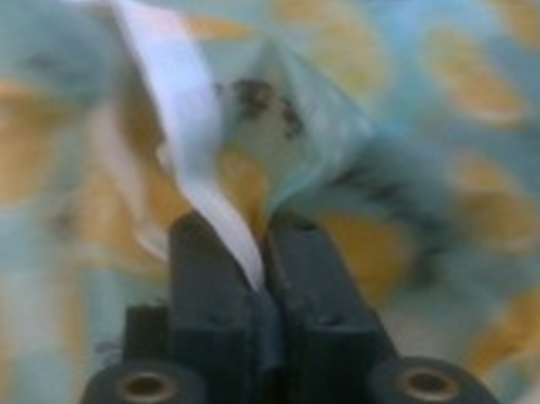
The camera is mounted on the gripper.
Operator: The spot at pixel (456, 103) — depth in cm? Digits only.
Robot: 19.2
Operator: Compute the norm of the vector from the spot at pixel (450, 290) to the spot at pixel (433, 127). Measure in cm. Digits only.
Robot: 4.1
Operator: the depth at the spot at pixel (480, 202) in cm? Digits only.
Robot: 19.1
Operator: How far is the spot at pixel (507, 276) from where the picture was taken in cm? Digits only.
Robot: 19.4
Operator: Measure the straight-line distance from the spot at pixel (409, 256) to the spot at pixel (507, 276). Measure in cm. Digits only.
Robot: 2.7
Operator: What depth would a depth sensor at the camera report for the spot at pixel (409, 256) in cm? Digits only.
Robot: 18.7
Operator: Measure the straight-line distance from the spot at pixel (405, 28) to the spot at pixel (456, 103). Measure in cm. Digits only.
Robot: 2.6
